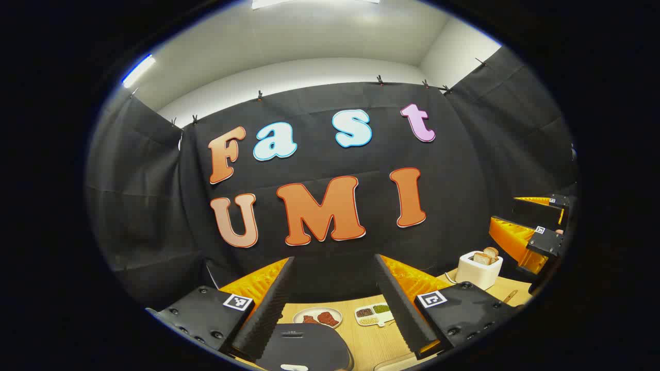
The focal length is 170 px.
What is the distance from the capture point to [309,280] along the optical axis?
2.249 feet

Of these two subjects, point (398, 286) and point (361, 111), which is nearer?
point (398, 286)

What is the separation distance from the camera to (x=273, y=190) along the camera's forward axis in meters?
0.73

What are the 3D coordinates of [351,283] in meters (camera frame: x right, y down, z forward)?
(0.111, 0.532, 0.685)

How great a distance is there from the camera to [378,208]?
70.2cm

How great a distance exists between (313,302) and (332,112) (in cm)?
115.5

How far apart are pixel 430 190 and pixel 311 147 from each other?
0.63 meters

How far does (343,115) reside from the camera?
772 mm

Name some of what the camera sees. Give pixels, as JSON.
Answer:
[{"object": "plate", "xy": [318, 317]}, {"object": "toaster", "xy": [479, 269]}, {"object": "dark rice cooker", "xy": [304, 348]}, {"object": "divided dish", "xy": [375, 314]}]

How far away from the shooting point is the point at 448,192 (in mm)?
691

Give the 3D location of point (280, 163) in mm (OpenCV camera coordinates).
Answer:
(-231, -134, 749)

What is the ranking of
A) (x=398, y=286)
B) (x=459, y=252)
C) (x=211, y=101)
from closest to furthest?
(x=398, y=286) < (x=459, y=252) < (x=211, y=101)

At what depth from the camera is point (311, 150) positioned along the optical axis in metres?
0.75

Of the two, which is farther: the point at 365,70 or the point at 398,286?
the point at 365,70

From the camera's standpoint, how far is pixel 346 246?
0.69 metres

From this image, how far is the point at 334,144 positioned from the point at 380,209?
400 millimetres

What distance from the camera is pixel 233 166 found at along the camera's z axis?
0.76 metres

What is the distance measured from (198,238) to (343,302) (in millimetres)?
918
